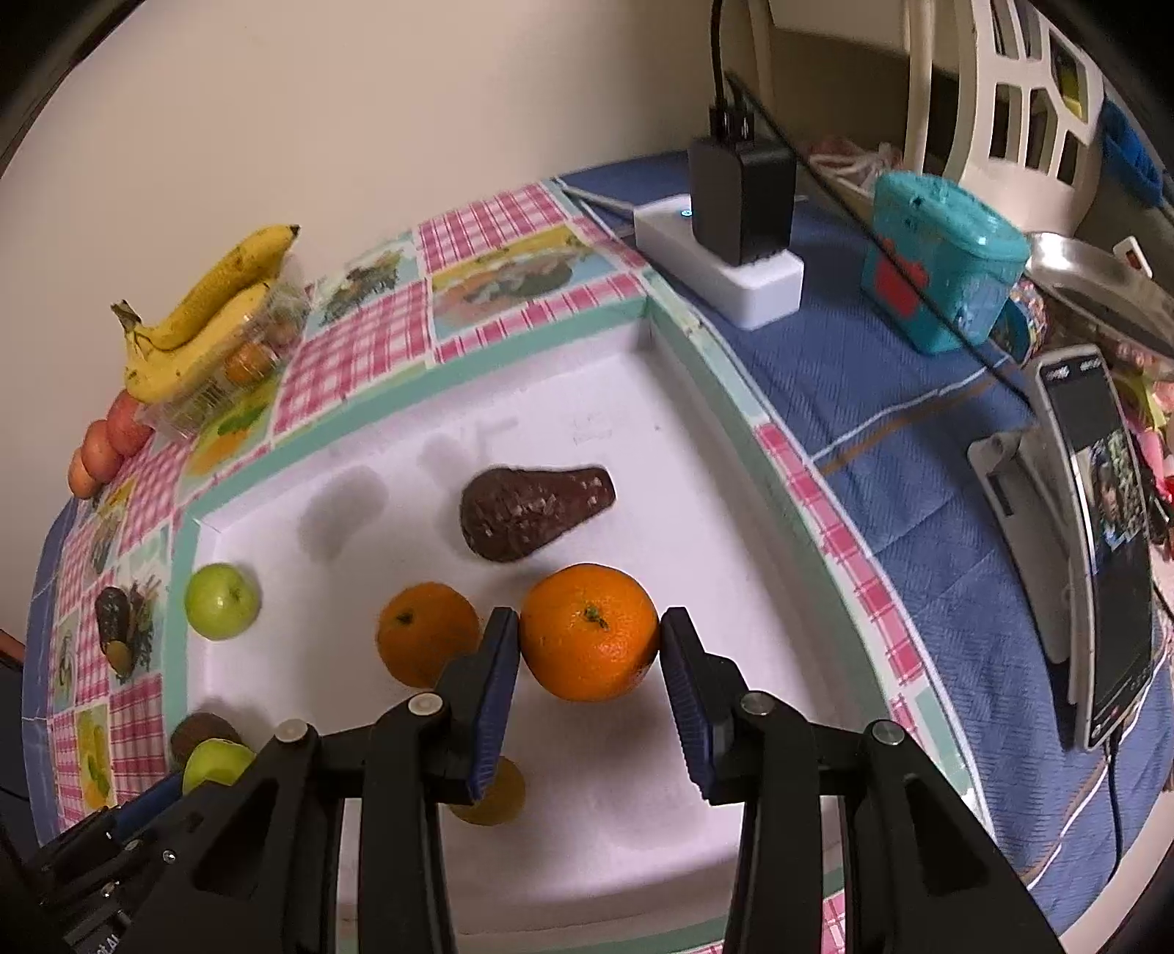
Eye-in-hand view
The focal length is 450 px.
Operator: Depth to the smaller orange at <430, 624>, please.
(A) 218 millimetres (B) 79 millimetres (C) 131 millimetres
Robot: C
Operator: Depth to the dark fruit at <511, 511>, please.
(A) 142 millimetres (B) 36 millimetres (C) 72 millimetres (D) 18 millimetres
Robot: A
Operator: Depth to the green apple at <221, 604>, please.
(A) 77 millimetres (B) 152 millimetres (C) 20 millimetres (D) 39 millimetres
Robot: B
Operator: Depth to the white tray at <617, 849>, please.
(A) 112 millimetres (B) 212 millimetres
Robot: A
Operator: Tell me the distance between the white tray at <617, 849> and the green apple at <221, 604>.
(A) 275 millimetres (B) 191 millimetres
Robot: B
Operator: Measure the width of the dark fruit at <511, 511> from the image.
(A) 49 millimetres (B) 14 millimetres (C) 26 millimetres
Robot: C
